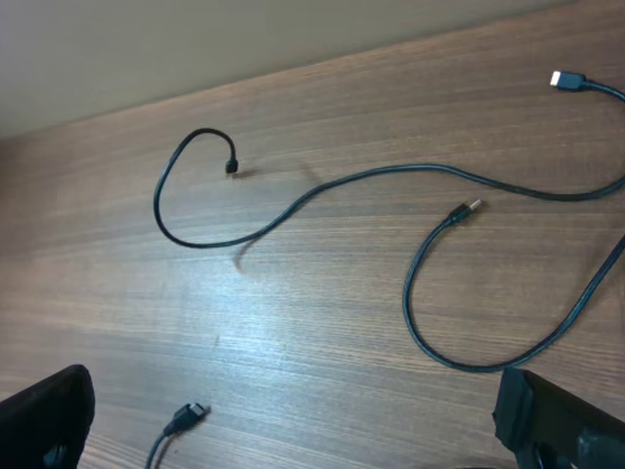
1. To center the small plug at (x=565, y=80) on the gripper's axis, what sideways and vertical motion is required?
0.250 metres to the right; 0.039 metres up
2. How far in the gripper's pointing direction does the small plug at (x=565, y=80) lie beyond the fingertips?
0.356 metres
